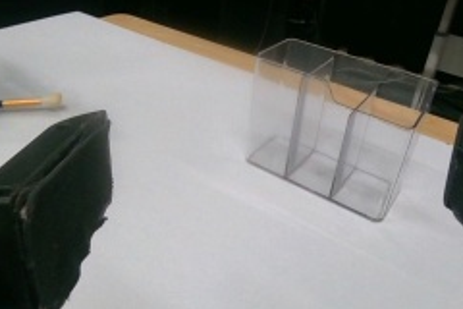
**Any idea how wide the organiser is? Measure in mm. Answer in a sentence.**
From the image, the width of the organiser is estimated at 126mm.

